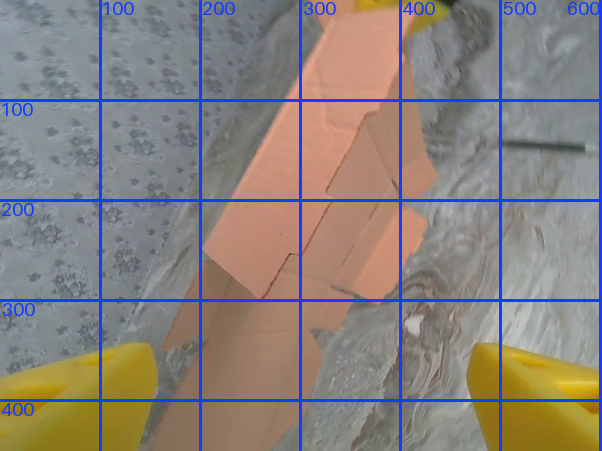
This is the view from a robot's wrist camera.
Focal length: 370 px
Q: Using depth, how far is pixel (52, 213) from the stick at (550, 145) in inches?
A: 23.5 inches
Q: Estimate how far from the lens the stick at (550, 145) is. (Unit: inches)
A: 15.1 inches
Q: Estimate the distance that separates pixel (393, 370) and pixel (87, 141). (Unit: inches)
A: 19.1 inches
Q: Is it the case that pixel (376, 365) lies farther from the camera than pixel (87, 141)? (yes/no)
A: No
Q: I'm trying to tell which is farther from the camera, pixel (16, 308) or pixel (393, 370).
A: Pixel (16, 308)
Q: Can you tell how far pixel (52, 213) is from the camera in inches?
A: 18.7 inches
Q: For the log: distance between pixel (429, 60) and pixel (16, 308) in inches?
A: 24.6 inches
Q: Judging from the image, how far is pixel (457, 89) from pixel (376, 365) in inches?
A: 13.7 inches
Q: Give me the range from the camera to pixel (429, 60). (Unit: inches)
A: 19.7 inches
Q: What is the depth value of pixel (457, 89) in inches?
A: 18.2 inches
